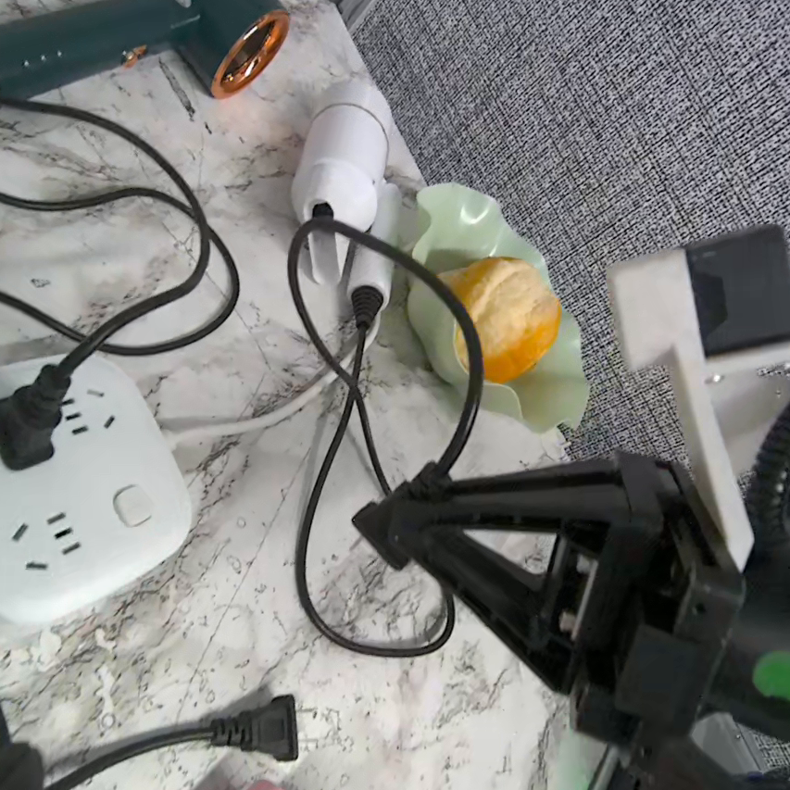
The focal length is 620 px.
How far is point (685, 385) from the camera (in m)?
0.178
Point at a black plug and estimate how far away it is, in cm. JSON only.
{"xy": [258, 731], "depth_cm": 28.1}
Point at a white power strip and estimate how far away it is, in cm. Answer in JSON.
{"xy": [36, 538], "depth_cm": 23.5}
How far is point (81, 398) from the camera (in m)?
0.269
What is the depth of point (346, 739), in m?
0.324
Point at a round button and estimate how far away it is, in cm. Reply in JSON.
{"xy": [129, 504], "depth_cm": 26.4}
